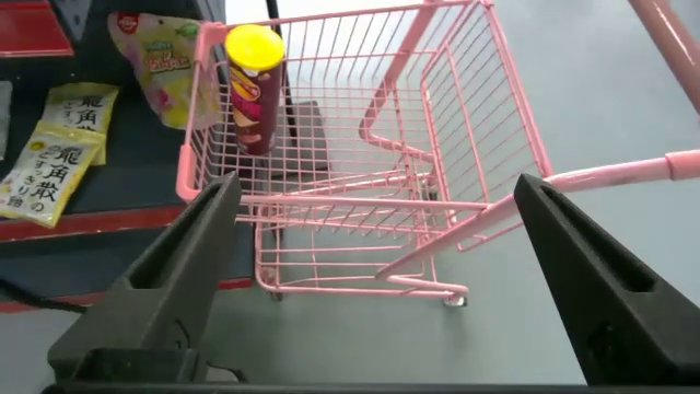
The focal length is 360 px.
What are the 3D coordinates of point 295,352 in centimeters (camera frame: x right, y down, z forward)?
(-15.6, 44.8, 104.9)

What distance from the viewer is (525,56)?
1.611 m

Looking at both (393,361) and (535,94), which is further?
(535,94)

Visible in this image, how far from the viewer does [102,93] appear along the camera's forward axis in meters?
0.722

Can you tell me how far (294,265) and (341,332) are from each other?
0.244m

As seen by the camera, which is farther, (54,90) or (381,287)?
(381,287)

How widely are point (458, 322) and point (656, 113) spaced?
131.4cm

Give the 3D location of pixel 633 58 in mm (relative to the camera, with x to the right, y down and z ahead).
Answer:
(1318, -653, 1662)

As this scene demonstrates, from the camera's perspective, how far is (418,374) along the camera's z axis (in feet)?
3.422

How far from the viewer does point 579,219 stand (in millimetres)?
96

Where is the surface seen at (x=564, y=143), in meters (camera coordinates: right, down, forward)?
(0.874, -0.224, 1.456)

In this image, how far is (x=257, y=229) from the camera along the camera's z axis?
104.7 centimetres

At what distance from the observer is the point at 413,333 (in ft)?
3.561

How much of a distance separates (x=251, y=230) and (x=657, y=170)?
92.8cm

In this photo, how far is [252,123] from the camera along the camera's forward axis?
51.6 centimetres

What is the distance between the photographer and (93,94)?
0.718m

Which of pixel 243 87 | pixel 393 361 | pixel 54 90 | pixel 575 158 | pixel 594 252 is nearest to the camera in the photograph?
pixel 594 252

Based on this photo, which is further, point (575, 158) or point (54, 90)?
point (575, 158)

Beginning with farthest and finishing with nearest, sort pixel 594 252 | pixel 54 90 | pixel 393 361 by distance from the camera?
pixel 393 361
pixel 54 90
pixel 594 252

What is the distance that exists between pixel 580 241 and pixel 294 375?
3.522ft

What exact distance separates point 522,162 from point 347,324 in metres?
0.901

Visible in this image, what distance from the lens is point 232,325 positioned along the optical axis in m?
1.065

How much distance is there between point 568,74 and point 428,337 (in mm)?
1319
